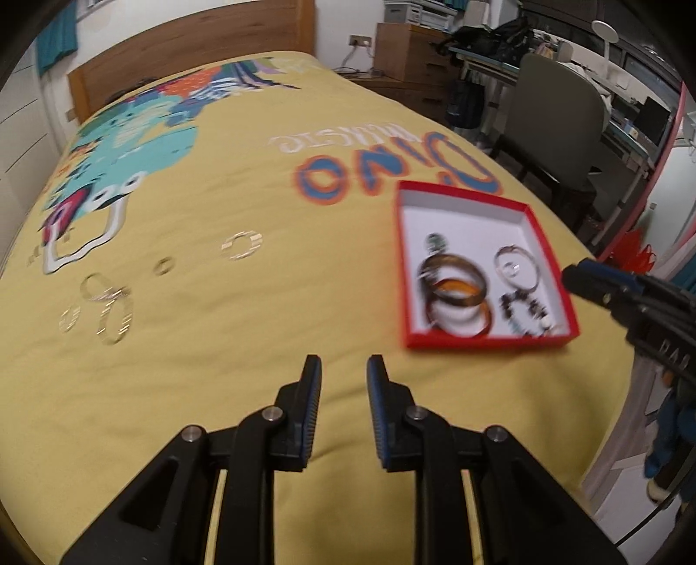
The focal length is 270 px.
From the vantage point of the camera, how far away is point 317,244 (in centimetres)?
28.3

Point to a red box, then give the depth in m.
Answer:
(539, 235), 0.282 m

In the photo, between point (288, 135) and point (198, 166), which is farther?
point (288, 135)

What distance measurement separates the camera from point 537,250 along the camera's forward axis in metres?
0.29

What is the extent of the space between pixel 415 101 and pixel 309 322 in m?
1.75

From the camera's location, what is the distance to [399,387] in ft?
0.31

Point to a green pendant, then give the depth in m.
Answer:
[436,241], 0.294 m

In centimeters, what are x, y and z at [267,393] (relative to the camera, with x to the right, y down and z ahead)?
(-6.1, 8.0, 19.7)

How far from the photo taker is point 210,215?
300 mm

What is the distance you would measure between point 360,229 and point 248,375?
198 mm

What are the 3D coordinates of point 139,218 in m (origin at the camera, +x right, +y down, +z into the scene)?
(-0.303, -0.110, 0.298)

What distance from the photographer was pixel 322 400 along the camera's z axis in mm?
197

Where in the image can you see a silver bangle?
(517, 270)

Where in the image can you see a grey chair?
(561, 117)

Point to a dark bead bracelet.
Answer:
(527, 313)

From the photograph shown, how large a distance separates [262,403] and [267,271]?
128mm

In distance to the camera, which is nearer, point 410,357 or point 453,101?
point 410,357

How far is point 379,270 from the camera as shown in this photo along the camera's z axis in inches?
10.64

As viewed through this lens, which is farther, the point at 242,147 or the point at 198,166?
the point at 242,147

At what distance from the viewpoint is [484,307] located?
0.819 ft

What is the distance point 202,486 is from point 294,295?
0.657 ft

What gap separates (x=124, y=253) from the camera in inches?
10.39
